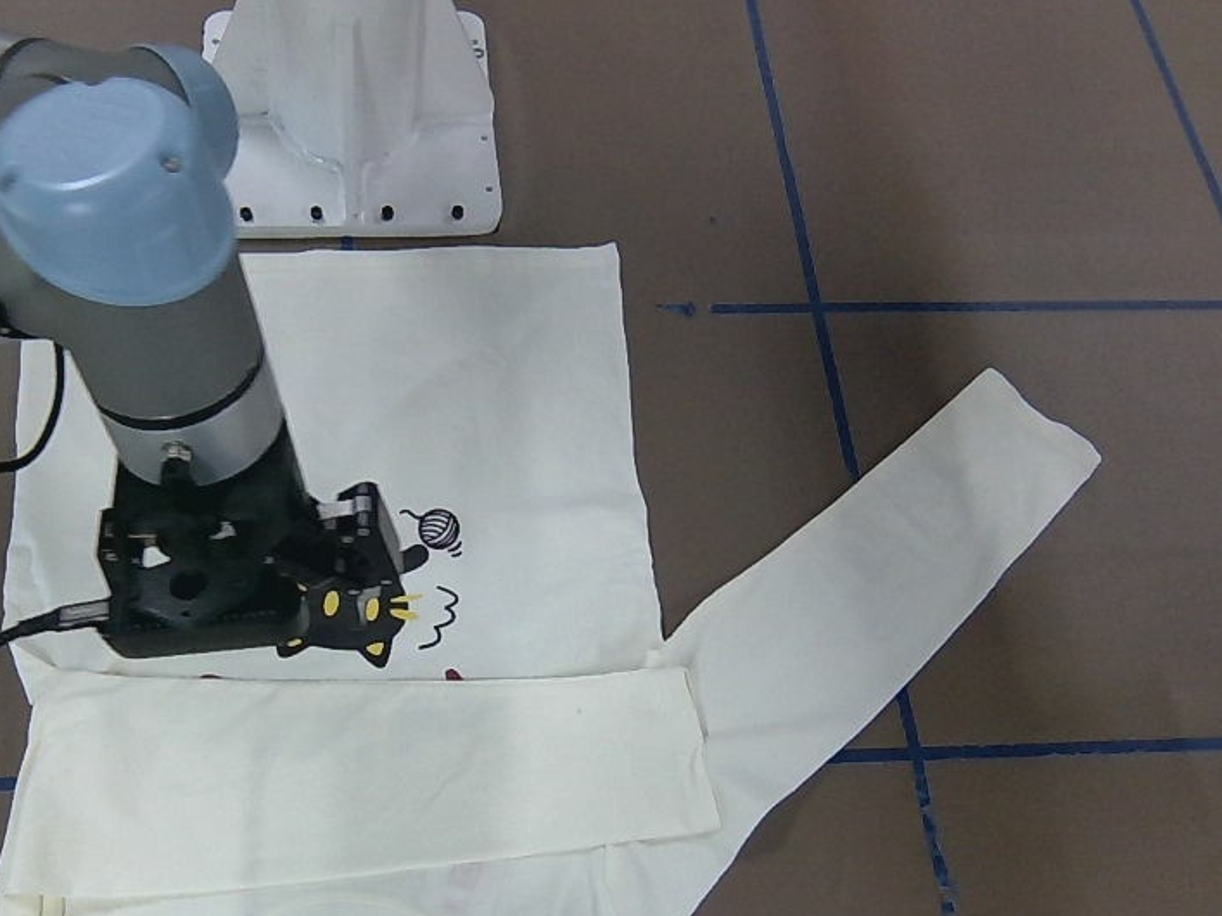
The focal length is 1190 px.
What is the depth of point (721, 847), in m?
0.818
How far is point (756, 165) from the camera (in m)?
1.090
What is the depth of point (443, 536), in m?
0.909
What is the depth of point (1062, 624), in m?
0.913
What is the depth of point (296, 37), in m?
0.944
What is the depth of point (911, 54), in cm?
115.9
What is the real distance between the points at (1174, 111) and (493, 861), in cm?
99.1
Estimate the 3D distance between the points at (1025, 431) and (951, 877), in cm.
38.9
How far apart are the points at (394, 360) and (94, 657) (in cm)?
34.2
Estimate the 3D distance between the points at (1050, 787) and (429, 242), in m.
0.652
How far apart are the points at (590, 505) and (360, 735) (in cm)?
25.5
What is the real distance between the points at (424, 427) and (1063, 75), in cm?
75.3
